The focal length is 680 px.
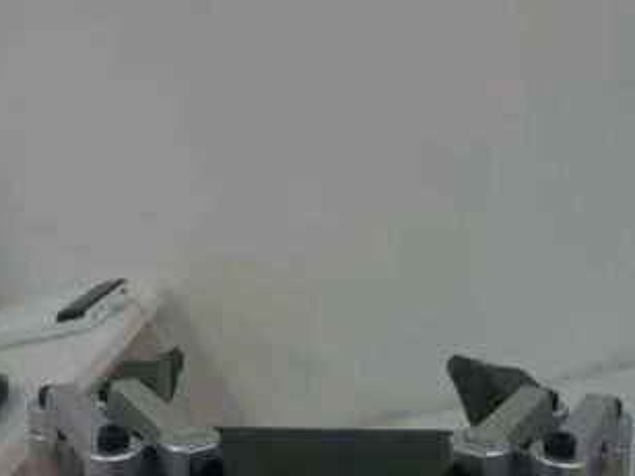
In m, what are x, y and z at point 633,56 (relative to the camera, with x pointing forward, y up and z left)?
(0.601, 0.161, -0.280)

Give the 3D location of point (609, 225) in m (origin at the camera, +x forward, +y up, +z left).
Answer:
(0.644, 0.012, -0.273)

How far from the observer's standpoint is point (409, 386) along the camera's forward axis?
0.713 metres

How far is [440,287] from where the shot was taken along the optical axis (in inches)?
26.81

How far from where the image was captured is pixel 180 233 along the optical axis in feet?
2.305

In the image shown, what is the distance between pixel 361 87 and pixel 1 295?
0.462 metres

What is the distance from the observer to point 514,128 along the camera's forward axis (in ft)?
2.069

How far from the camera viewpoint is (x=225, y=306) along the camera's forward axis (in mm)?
717

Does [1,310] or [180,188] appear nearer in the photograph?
[180,188]

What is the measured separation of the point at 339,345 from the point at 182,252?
0.189 metres

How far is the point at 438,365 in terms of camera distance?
703mm

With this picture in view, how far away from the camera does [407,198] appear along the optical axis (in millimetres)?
662

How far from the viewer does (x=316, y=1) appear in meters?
0.623

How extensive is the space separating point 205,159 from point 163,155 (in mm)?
44

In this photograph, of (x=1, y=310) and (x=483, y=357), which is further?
(x=1, y=310)

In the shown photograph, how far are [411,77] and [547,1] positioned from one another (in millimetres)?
135

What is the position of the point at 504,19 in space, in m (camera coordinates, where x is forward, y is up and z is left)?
(0.606, 0.197, -0.168)

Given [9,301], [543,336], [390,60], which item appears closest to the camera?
[390,60]

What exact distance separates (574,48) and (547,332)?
0.893 ft

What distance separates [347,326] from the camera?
2.313ft

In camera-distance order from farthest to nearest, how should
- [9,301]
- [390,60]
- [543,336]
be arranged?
[9,301] > [543,336] > [390,60]

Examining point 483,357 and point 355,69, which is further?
point 483,357

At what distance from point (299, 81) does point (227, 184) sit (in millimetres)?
127
